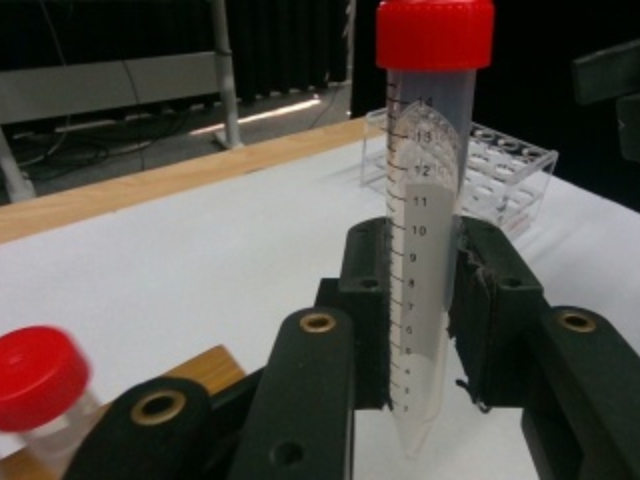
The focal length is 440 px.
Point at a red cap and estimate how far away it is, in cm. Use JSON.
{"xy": [29, 371], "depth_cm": 9.1}
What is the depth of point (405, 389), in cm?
9.8
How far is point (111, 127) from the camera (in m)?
1.907
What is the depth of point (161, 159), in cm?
172.5
